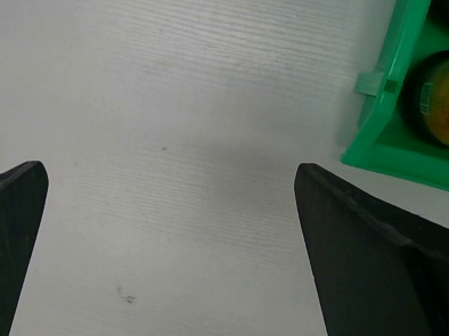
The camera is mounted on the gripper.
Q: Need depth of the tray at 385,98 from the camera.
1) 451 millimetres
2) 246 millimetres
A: 2) 246 millimetres
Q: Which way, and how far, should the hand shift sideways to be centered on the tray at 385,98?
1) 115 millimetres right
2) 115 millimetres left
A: 1) 115 millimetres right
